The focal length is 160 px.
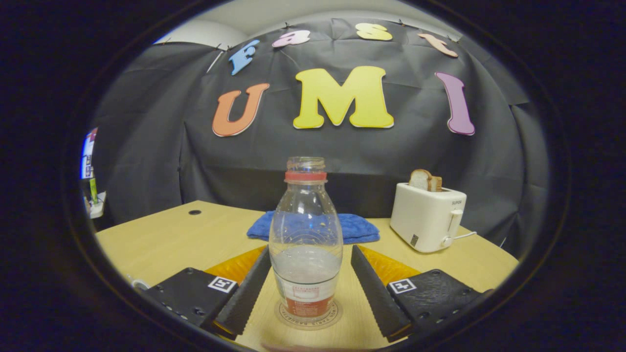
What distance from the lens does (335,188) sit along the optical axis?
551 mm

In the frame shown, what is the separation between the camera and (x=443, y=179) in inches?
16.89

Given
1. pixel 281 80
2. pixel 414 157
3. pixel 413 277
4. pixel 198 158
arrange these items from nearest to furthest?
pixel 413 277 < pixel 414 157 < pixel 281 80 < pixel 198 158

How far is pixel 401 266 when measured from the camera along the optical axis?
91 millimetres

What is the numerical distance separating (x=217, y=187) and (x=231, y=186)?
0.387ft

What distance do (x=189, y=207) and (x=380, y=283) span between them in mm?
822

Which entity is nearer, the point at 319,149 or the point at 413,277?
the point at 413,277

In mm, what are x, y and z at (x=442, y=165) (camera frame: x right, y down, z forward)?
(454, -58, 418)

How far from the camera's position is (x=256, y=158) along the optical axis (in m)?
0.63

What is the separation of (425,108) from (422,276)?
586 mm

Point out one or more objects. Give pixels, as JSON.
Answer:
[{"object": "coaster", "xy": [308, 324]}, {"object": "water bottle", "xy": [306, 244]}]

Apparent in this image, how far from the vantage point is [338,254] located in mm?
113

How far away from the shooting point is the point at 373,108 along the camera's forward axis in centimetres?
47.1

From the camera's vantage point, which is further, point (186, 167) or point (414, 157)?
point (186, 167)

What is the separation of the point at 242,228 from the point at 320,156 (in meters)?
0.38

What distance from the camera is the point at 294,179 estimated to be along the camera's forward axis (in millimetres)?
115

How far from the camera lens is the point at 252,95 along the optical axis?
2.095 ft

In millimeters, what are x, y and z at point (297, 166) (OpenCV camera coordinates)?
(-13, -11, 115)
